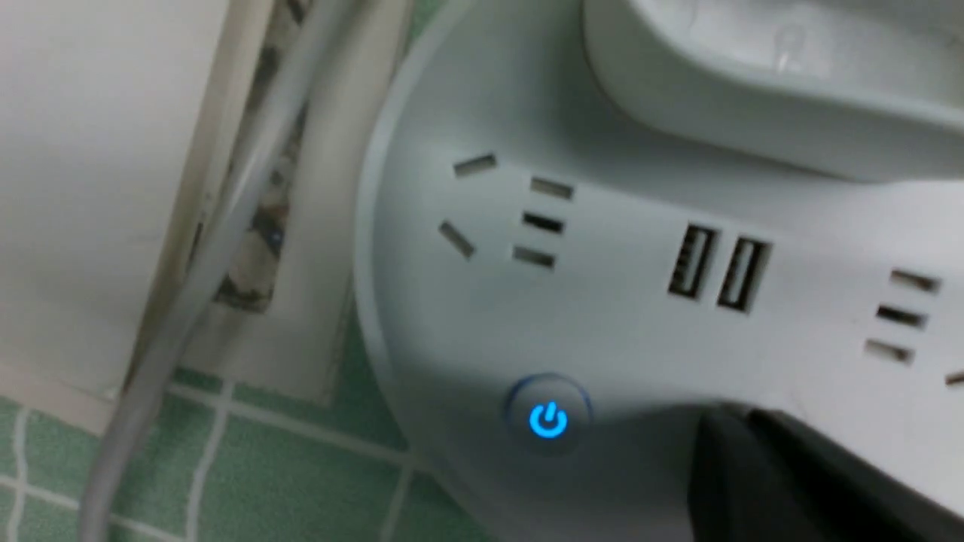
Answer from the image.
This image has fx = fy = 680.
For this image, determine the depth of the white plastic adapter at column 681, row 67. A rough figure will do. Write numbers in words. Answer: seven centimetres
